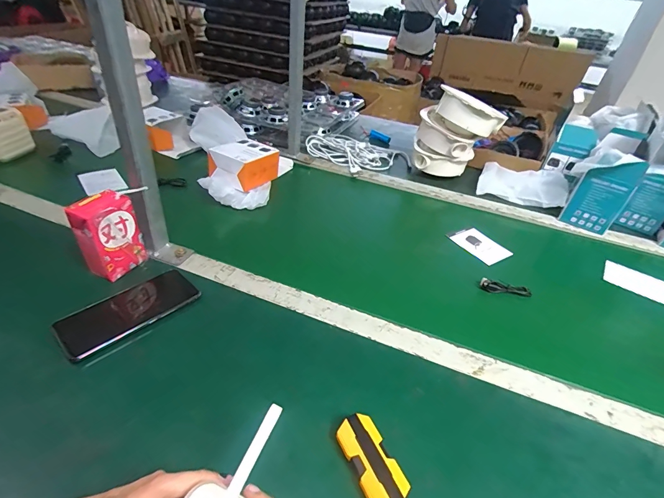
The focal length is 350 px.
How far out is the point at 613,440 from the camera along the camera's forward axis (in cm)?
37.3

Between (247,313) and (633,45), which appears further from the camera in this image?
(633,45)

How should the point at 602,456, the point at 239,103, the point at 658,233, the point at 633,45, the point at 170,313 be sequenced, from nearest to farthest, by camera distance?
the point at 602,456 → the point at 170,313 → the point at 658,233 → the point at 239,103 → the point at 633,45

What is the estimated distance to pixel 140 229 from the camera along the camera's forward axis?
511 millimetres

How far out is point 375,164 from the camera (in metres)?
0.890

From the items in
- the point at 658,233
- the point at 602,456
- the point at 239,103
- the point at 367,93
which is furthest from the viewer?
the point at 367,93

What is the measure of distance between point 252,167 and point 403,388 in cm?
51.4

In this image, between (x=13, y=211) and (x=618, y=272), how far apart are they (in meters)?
1.100

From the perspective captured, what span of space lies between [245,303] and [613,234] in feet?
2.451

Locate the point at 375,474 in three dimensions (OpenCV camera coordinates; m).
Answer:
(0.038, 0.196, 0.307)

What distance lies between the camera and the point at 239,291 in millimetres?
505

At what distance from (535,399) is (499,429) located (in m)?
0.070

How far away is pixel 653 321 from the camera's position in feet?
2.436

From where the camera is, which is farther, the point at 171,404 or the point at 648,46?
the point at 648,46

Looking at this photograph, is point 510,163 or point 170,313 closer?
point 170,313

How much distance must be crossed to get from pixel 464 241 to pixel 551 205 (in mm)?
262

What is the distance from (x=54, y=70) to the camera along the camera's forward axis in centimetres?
115.3

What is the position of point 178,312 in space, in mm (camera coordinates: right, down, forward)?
(-201, 83, 461)

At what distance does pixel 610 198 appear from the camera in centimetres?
68.3

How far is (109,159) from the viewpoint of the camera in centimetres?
82.0

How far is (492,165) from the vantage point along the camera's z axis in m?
0.867

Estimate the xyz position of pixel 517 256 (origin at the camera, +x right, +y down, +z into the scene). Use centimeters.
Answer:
(39.9, 1.7, 75.7)

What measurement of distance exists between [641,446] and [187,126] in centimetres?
104.9
